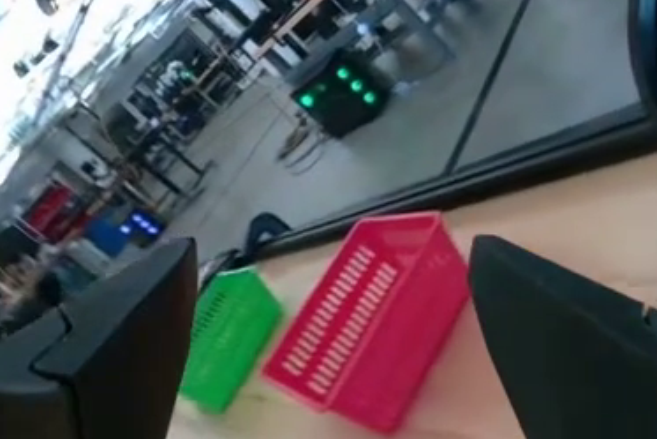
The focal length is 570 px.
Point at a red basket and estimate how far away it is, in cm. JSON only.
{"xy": [365, 353], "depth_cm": 34.9}
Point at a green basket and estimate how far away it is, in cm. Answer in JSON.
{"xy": [236, 309], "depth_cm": 60.6}
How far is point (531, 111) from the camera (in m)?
2.27
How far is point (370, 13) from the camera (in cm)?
360.8
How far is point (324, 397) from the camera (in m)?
0.43
